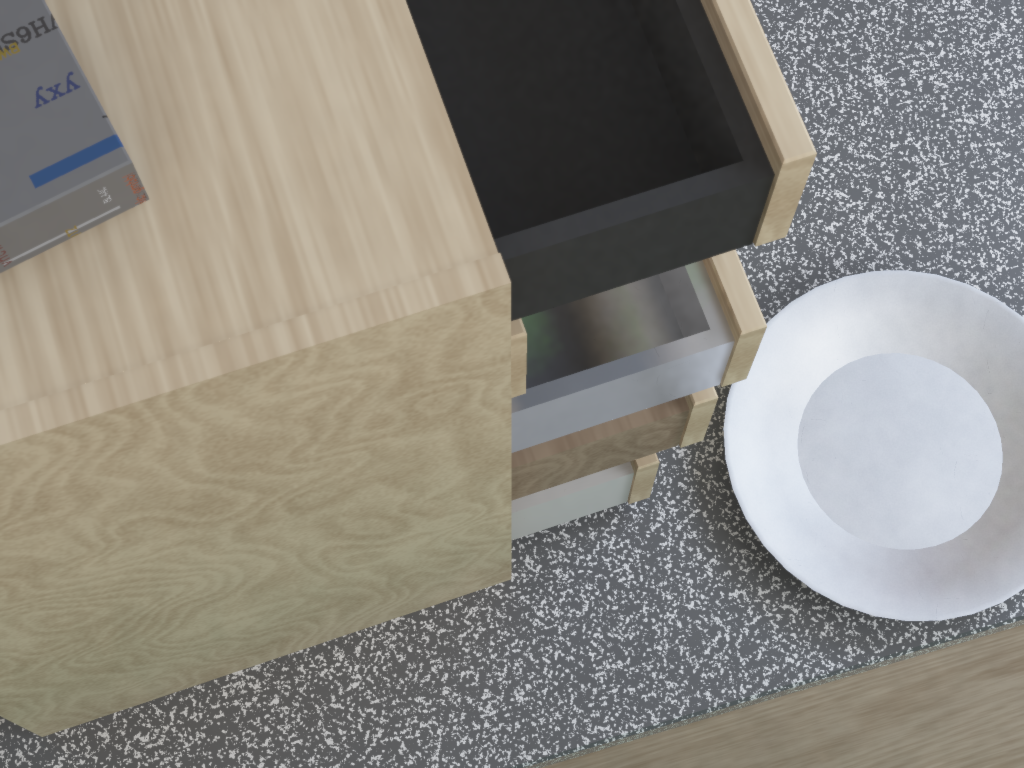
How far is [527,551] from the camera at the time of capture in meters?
0.952

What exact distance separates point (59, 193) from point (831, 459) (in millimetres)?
549

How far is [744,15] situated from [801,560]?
41.5 centimetres

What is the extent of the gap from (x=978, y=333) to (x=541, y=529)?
0.875ft

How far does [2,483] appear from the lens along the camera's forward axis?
0.555 m

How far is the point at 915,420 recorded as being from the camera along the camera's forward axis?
3.186 ft

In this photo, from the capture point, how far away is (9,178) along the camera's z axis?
0.522 m

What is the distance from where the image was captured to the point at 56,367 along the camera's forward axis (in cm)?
53.3

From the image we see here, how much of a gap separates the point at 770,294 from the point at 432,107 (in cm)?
47.3

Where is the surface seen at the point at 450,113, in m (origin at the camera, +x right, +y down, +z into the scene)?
(-0.023, -0.100, 0.649)

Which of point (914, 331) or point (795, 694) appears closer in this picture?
point (914, 331)

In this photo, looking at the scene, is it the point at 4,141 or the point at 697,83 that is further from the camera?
the point at 697,83

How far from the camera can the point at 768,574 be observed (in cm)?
94.8

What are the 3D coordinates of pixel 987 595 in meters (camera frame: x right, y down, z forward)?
(0.249, 0.111, 0.923)

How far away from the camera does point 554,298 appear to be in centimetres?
61.9

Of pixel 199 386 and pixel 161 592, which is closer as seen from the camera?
pixel 199 386

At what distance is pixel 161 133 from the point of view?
21.94 inches
